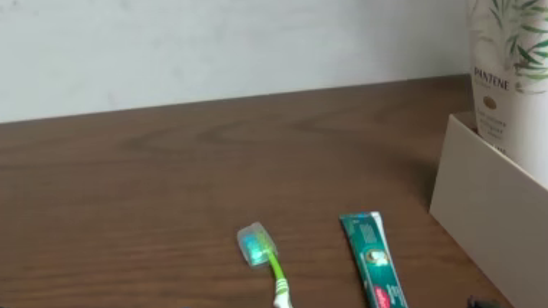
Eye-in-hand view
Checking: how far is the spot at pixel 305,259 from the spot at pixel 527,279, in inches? That's roughly 5.7 in.
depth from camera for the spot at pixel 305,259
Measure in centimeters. The camera is 36.3 cm from the spot at pixel 305,259.
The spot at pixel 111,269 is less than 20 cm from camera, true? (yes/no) No
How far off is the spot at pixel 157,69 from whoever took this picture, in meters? It's roughly 0.596 m from the lens.
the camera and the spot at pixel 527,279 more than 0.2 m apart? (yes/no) Yes
